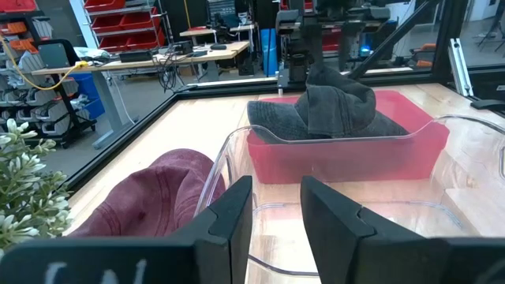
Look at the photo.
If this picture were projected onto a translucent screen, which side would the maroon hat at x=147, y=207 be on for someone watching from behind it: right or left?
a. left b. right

b. right

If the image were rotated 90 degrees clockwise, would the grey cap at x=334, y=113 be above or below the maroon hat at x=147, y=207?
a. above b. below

b. below

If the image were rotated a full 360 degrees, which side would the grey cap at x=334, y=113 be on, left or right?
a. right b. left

a. right

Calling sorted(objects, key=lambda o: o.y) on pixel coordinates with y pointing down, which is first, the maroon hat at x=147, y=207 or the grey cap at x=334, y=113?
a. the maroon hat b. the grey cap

b. the grey cap

